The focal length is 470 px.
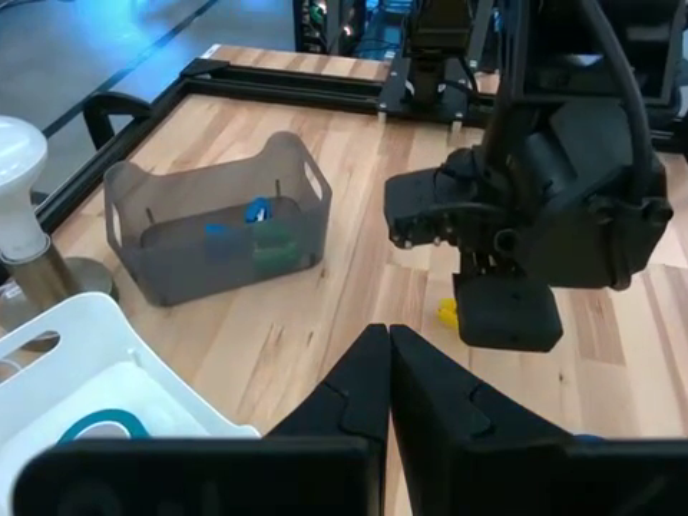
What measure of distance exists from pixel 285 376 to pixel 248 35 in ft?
10.512

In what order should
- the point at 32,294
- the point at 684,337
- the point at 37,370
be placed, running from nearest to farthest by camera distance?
the point at 37,370 → the point at 32,294 → the point at 684,337

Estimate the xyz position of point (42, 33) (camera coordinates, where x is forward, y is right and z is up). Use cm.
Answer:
(309.1, -200.9, 149.5)

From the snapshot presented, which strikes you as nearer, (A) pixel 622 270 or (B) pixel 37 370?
(A) pixel 622 270

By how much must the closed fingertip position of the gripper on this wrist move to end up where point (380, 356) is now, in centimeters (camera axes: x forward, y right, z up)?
(-2.3, -0.4, 0.2)

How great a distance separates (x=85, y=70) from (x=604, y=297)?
3.109m

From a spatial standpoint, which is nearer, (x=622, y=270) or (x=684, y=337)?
(x=622, y=270)

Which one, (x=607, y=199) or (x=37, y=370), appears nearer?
(x=607, y=199)

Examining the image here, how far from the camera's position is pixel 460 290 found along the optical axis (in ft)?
1.001

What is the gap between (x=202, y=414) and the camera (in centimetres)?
32.5

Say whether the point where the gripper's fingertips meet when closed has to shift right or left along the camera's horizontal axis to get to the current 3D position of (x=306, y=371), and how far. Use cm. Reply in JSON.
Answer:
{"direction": "left", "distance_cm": 4.2}

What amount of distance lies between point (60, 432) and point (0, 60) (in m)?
3.371

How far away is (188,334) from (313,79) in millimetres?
484

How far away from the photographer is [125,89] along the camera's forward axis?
8.423 ft

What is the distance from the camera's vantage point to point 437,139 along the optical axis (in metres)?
0.647

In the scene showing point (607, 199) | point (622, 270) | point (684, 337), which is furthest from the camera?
point (684, 337)

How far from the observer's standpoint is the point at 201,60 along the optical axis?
0.764 m

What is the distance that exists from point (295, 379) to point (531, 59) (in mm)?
285

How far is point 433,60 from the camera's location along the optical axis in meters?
0.622

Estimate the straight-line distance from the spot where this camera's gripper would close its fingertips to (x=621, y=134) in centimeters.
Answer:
16.3

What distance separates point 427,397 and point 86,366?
1.210ft

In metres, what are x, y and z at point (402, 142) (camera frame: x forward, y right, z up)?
(0.639, 0.080, 0.158)

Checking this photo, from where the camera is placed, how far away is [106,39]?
3.049 m

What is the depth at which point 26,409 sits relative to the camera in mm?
339

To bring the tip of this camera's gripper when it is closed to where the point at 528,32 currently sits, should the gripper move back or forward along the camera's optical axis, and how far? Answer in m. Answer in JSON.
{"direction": "forward", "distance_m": 0.105}

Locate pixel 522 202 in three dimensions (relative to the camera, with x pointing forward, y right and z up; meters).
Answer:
(0.234, 0.090, 0.028)

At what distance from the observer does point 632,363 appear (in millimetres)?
398
